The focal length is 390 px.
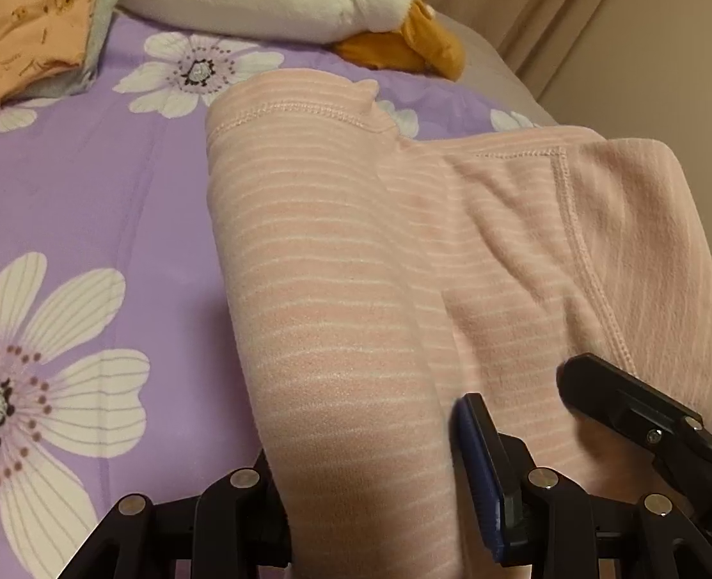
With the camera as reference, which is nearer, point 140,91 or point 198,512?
point 198,512

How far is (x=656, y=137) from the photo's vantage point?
35.92 inches

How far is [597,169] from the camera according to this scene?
0.134 metres

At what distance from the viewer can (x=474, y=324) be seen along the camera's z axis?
0.126 metres

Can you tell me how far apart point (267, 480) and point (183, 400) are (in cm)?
16.7

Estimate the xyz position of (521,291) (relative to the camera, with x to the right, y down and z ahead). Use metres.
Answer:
(0.057, 0.000, 0.128)

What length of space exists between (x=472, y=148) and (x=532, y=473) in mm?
138

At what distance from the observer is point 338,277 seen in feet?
0.291

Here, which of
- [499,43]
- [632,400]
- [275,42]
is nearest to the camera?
[632,400]

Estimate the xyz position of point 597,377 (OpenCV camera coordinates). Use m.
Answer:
(0.075, 0.028, 0.106)

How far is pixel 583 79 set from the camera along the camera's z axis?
1.180m

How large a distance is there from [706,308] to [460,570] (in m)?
0.117

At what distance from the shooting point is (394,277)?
10.0 centimetres

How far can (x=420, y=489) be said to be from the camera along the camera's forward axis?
0.246ft

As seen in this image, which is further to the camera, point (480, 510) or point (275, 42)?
point (275, 42)

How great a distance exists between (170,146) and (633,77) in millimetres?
1408

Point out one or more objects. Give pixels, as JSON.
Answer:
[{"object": "purple flowered bedsheet", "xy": [49, 198]}]

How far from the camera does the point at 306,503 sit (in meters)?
0.070
